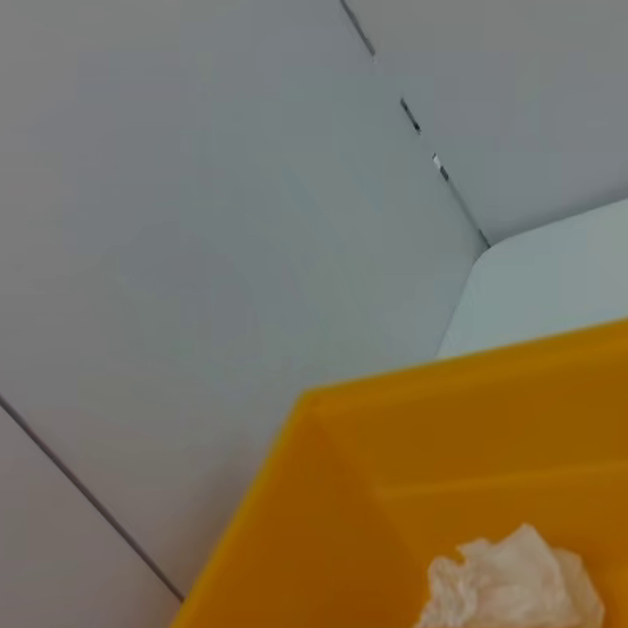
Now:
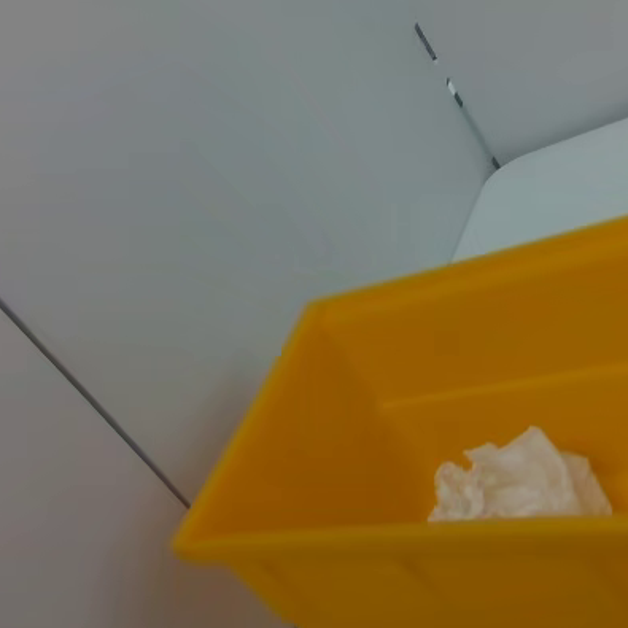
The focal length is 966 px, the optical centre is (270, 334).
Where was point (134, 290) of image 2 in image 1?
[129, 378]
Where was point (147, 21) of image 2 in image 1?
[145, 112]
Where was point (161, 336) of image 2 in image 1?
[155, 423]
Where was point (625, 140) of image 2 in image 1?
[612, 223]
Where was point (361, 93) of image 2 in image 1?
[353, 174]
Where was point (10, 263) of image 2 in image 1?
[6, 355]
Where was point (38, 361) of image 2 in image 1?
[33, 454]
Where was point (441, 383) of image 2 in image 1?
[434, 475]
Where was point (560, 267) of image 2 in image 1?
[551, 368]
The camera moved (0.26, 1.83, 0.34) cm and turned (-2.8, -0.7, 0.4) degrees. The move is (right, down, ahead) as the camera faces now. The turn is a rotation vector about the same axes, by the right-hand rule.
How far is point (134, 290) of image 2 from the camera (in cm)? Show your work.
Same point in image 1: (129, 378)
Lens distortion: small
Corrected for the turn = (129, 378) rotated by (2.8, 0.7, -0.4) degrees = (141, 332)
Disparity in y = 332 - 290 = 42 px
Pixels from centre = 332 - 334 = -2 px
Depth = (focal length * move down - pixels from centre * move ahead) / disparity = (966 * 1.83 - (-2) * 0.34) / 42 = (1767.78 - (-0.68)) / 42 = 1768.46 / 42 = 42.1 cm
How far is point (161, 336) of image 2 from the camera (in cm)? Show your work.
Same point in image 1: (155, 423)
Lens distortion: small
Corrected for the turn = (155, 423) rotated by (2.8, 0.7, -0.4) degrees = (168, 376)
Disparity in y = 376 - 336 = 40 px
Pixels from centre = 376 - 334 = 42 px
Depth = (focal length * move down - pixels from centre * move ahead) / disparity = (966 * 1.83 - 42 * 0.34) / 40 = (1767.78 - 14.28) / 40 = 1753.5 / 40 = 43.8 cm
